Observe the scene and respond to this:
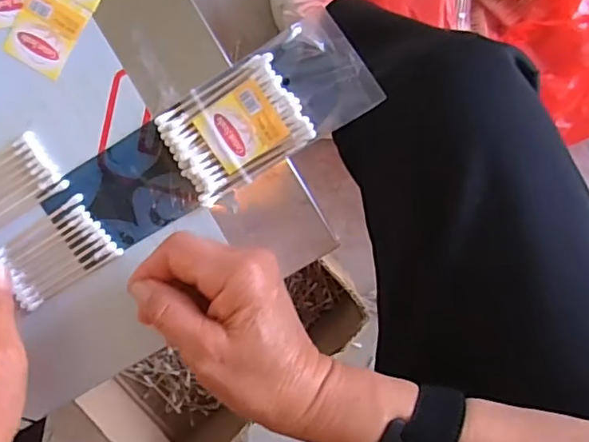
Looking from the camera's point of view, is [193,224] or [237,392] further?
[193,224]

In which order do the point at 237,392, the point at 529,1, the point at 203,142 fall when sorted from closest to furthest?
the point at 237,392 < the point at 203,142 < the point at 529,1

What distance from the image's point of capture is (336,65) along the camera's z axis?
1.066 feet

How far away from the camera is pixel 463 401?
0.947 feet

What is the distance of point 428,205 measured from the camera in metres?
0.326

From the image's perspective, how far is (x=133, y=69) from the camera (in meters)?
0.322

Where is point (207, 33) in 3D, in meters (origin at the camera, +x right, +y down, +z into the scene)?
(-0.053, -0.113, 0.323)

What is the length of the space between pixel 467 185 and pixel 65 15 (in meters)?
0.251

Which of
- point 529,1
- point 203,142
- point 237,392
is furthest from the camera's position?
point 529,1

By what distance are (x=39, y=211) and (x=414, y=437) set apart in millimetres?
245

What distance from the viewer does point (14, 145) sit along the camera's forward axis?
12.57 inches

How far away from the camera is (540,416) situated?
11.26 inches

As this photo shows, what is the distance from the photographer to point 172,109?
12.78 inches

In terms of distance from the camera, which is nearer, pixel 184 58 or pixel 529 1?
pixel 184 58

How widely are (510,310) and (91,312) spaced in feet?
0.803

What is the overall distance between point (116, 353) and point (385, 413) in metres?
0.173

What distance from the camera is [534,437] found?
0.897 feet

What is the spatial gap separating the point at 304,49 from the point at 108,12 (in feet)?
0.396

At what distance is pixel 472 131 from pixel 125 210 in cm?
20.5

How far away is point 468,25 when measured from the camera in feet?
2.277

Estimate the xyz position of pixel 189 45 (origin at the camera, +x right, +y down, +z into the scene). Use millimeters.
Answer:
(-64, -106, 322)

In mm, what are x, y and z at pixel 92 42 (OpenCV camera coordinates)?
(-123, -109, 317)

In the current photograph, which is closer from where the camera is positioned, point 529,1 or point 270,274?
point 270,274
